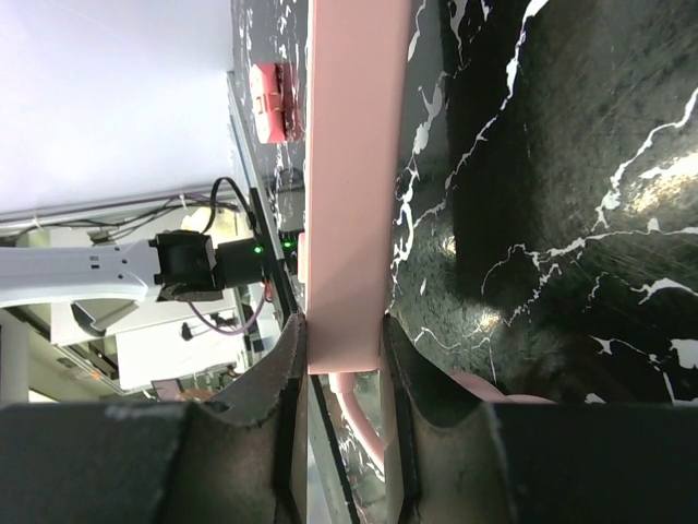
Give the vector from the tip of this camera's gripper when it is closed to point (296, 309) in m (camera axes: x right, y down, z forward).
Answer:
(-0.067, 0.032, 0.367)

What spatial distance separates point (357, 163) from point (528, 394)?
87 mm

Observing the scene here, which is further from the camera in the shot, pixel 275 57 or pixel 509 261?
pixel 275 57

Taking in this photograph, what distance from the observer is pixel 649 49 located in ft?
0.26

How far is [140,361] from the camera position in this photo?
3137mm

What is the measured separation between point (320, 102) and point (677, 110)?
79mm

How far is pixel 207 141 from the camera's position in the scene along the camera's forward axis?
2.574 ft

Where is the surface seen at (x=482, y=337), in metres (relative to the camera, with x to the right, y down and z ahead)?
(0.045, 0.025, 0.149)

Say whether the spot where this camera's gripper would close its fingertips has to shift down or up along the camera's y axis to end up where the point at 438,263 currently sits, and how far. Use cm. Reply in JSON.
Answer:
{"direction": "up", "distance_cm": 2.1}

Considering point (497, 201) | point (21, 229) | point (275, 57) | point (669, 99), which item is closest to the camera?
point (669, 99)

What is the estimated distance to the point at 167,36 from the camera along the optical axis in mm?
581

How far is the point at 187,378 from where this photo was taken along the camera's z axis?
325.1cm

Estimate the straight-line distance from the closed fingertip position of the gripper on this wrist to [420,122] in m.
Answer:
0.08

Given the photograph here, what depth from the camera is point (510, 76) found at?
0.11m

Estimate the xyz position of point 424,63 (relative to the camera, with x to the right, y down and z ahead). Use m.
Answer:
(0.025, -0.071, 0.149)

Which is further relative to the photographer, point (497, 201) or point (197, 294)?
point (197, 294)

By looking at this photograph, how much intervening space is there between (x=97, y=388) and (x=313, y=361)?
452.5 centimetres

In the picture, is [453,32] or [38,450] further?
[453,32]

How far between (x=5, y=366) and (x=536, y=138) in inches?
169.16

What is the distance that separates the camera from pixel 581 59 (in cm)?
9.2

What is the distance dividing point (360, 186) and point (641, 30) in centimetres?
7.2

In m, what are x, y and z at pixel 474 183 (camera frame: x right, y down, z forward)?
(0.039, -0.026, 0.136)

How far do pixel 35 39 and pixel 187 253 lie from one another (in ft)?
1.11

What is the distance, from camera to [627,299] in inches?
3.65

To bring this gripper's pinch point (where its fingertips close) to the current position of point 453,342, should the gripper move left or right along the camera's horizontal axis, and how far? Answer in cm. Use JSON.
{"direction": "right", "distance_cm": 4.1}

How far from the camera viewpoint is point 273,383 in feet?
0.29

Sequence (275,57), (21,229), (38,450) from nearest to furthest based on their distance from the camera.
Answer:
(38,450) < (275,57) < (21,229)
